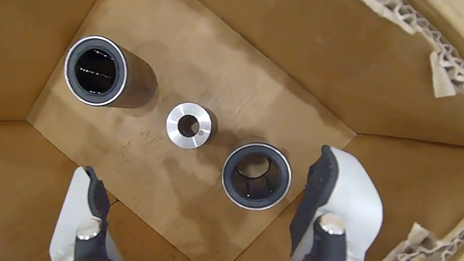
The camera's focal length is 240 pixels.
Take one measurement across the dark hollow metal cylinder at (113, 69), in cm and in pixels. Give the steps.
Actual span ≈ 4.9 cm
Endpoints: (92, 105), (125, 49)
Span in the image = √((125 - 92)² + (105 - 49)²) = 65 px
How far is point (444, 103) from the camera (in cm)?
9.5
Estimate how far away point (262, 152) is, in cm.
17.1
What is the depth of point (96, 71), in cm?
19.8
